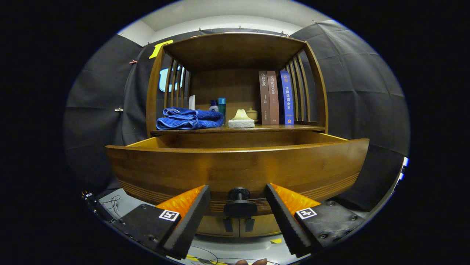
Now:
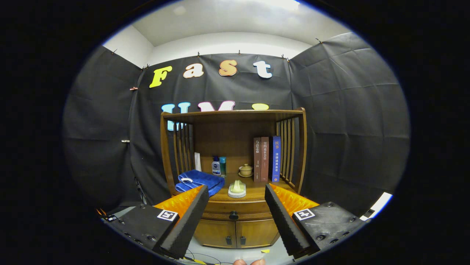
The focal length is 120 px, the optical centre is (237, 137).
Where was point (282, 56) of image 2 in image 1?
[282, 32]
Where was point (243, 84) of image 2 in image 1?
hidden
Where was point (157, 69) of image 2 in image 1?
[158, 43]
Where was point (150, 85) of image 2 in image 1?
[150, 56]
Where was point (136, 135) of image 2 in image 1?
[130, 104]
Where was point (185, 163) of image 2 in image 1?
[176, 105]
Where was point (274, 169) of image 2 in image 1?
[286, 107]
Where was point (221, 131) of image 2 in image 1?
[222, 77]
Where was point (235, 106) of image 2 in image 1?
hidden
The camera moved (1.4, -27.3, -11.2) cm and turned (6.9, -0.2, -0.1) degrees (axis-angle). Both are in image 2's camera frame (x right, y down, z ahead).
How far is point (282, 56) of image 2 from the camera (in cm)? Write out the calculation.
Same point in image 1: (282, 32)
Lens distortion: too large to triangulate
Depth by eye: about 112.6 cm
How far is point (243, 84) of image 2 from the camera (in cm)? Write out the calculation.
Same point in image 1: hidden, so can't triangulate
Depth by eye: about 110.0 cm
